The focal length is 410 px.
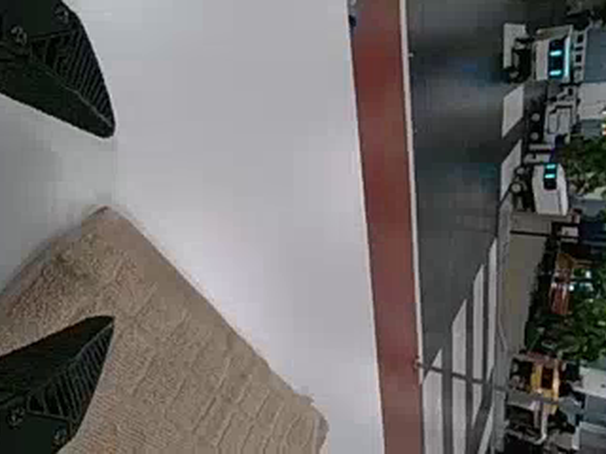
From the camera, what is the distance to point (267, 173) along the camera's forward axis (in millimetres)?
307

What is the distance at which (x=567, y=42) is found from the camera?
5.526 m

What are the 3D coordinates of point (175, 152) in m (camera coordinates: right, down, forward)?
(-0.075, -0.044, 0.234)

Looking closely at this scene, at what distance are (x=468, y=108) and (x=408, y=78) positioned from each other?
1629 millimetres

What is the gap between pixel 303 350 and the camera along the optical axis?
37.2cm

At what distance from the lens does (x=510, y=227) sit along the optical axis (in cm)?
645.7

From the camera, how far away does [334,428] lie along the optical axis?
17.11 inches

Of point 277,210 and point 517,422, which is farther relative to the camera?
point 517,422

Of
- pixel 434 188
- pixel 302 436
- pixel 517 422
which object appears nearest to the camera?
pixel 302 436

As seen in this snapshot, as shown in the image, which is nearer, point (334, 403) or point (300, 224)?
point (300, 224)

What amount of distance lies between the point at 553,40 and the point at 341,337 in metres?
6.535

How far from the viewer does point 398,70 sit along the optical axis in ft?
8.778

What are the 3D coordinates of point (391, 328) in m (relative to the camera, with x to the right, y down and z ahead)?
(0.622, 0.725, 2.992)

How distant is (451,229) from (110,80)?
13.052 feet

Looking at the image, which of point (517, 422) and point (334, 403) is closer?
point (334, 403)

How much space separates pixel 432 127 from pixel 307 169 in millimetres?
3145

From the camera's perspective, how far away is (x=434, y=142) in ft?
10.840

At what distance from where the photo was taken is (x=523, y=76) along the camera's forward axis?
593.1cm

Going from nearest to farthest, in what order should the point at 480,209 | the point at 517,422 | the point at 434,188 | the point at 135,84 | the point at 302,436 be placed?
the point at 135,84
the point at 302,436
the point at 434,188
the point at 480,209
the point at 517,422

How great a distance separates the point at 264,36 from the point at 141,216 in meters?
0.160

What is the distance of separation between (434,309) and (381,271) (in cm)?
109.0

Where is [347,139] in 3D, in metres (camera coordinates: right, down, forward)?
(0.042, -0.086, 0.405)

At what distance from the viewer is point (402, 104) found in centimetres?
277.1
